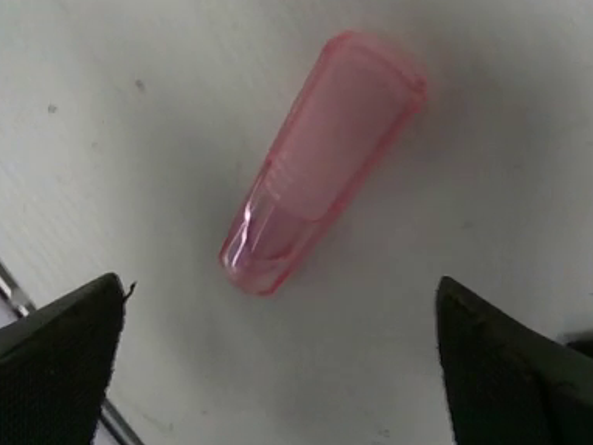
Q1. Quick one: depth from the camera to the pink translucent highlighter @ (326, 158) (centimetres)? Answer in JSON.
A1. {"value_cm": 15.5}

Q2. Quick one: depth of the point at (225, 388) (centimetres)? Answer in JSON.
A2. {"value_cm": 22.3}

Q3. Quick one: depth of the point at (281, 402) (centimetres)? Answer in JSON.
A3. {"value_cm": 21.6}

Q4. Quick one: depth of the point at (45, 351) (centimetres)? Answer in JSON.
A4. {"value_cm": 10.7}

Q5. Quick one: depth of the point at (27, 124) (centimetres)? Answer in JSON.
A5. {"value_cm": 19.8}

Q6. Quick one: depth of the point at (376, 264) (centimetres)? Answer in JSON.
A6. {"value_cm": 17.7}

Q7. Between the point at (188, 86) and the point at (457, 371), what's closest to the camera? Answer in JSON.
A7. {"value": "point at (457, 371)"}

